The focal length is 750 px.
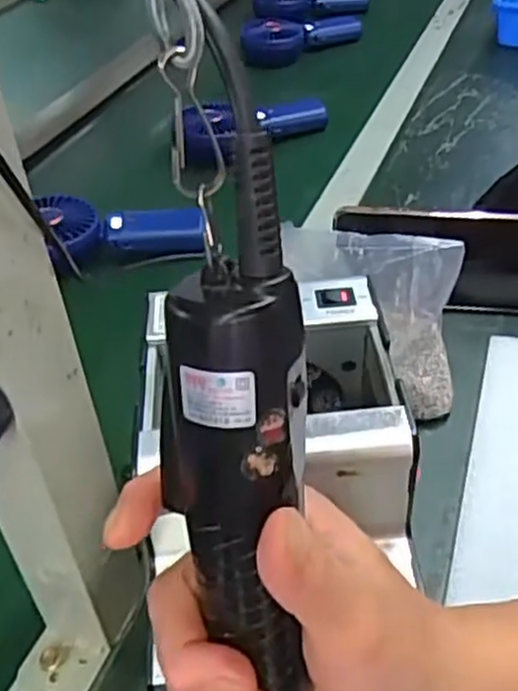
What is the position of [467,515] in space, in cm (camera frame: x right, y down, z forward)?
(12.6, 10.1, 46.1)

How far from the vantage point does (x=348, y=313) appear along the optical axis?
394 millimetres

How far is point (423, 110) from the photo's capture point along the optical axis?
0.834m

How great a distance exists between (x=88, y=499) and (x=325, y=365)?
139 millimetres

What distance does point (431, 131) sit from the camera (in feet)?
2.651

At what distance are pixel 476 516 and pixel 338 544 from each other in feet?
0.750

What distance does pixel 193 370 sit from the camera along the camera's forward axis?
20.6 centimetres

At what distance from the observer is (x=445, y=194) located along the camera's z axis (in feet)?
2.337

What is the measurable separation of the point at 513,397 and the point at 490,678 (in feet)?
0.904

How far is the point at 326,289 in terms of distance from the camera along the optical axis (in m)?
0.406

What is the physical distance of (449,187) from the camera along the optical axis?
71.9cm

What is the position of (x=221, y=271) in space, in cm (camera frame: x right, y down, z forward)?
(-1.0, -2.1, 20.6)

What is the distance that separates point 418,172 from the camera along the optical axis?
2.427 feet

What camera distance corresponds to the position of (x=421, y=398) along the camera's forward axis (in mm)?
515

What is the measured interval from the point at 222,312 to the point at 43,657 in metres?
0.301

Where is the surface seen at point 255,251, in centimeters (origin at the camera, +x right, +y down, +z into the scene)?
(-0.1, -2.5, 19.8)

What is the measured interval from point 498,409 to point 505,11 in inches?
25.71

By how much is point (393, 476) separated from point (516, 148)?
550 mm
